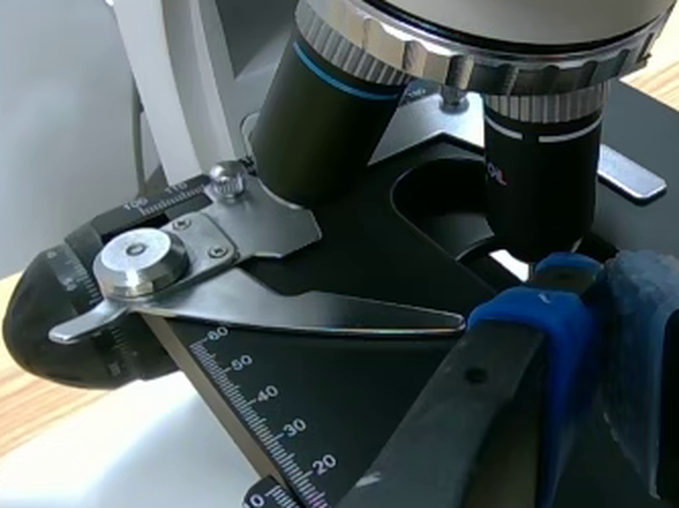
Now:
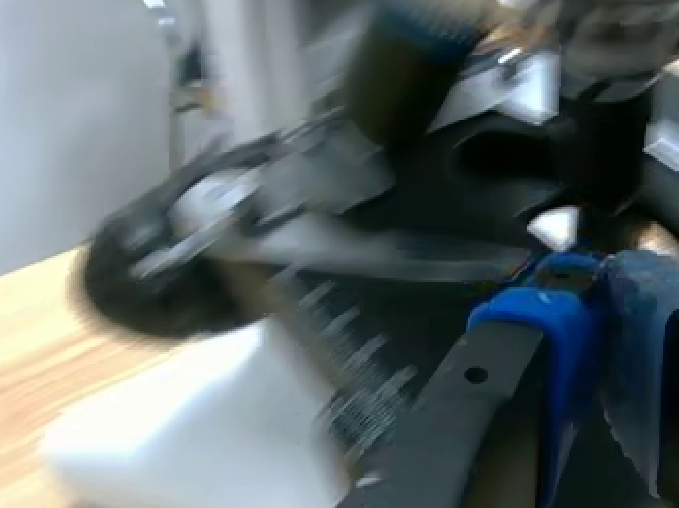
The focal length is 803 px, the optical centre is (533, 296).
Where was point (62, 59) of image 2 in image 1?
[19, 61]
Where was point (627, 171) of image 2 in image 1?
[572, 211]
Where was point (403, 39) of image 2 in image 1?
[325, 80]
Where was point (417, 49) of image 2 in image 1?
[342, 90]
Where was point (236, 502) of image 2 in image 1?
out of view
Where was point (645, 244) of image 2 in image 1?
hidden
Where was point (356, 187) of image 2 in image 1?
[290, 232]
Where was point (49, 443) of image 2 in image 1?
out of view
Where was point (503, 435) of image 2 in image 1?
on the gripper
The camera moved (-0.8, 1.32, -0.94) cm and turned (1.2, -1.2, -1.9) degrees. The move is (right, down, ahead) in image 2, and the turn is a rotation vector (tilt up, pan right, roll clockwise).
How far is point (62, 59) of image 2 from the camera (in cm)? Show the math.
Match in image 1: (19, 61)
Lens distortion: too large to triangulate
Depth by eye ≈ 124.8 cm
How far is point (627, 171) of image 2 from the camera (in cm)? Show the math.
Match in image 1: (572, 211)
Lens distortion: small
With the camera's turn undone = (572, 211) rotated by (-1.2, 1.2, 1.9) degrees = (591, 229)
Shift in y = 229 - 171 = 58 px
Pixels from centre = 229 - 296 = -67 px
Depth = (focal length * move down - pixels from centre * move ahead) / shift = (803 * 1.32 - (-67) * (-0.94)) / 58 = (1059.96 - 62.98) / 58 = 996.98 / 58 = 17.2 cm
